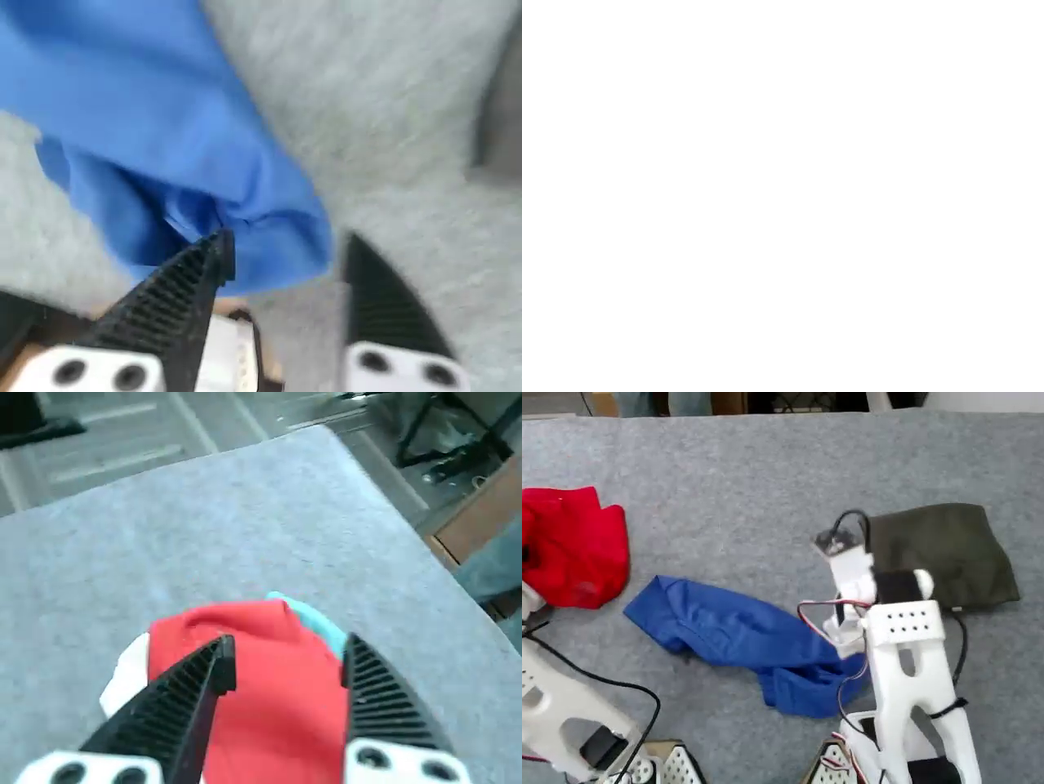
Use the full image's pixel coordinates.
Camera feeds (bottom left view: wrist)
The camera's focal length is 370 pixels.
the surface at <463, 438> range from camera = 1.767 meters
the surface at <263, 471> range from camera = 0.422 meters
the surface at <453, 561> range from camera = 1.124 meters
